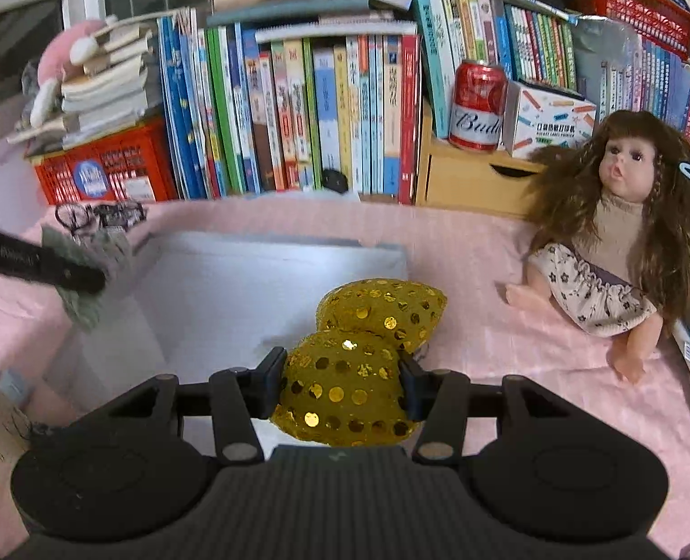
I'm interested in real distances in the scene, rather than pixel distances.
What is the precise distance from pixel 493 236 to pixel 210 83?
426 millimetres

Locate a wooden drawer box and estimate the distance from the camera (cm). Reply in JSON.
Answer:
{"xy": [469, 179], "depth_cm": 40.4}

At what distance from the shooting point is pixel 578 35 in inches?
10.82

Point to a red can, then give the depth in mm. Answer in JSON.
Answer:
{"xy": [476, 107], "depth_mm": 334}

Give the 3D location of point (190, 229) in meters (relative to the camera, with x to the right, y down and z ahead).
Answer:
(-0.209, -0.069, 0.418)

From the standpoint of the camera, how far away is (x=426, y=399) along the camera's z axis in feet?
0.316

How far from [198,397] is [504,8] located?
50.7 cm

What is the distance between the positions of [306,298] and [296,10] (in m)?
0.352

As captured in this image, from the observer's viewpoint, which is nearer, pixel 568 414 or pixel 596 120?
pixel 568 414

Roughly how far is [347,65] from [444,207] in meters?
0.231

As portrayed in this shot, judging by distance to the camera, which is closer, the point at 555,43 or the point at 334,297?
the point at 334,297

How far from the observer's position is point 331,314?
160 mm

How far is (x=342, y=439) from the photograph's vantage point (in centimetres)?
10.6

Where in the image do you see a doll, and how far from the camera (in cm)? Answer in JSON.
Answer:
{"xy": [613, 239], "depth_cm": 25.2}

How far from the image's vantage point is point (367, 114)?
0.412m

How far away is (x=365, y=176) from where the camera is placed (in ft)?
1.555

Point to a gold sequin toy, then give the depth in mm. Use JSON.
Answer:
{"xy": [356, 370], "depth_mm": 116}

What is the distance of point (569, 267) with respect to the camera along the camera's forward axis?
0.952ft

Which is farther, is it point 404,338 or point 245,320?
point 245,320

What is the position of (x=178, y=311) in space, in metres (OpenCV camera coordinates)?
(-0.164, 0.032, 0.302)

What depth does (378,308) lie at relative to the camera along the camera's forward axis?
15.5 cm
